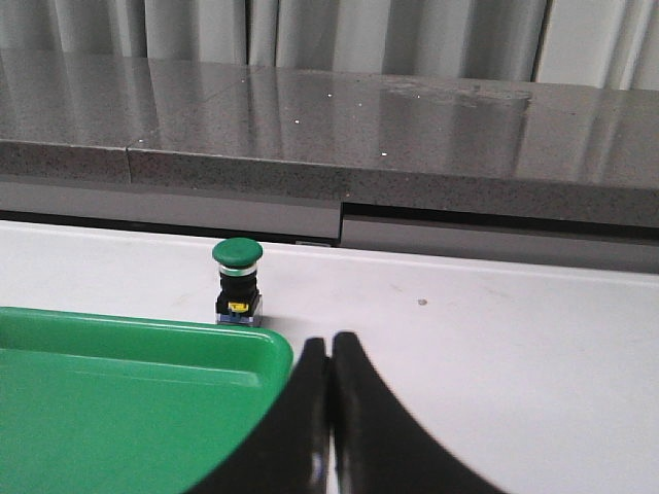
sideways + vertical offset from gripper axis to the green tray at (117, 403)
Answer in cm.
left 14.3 centimetres / down 15.4 centimetres
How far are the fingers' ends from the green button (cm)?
27.6 centimetres
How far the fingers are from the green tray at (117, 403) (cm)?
27.7 centimetres
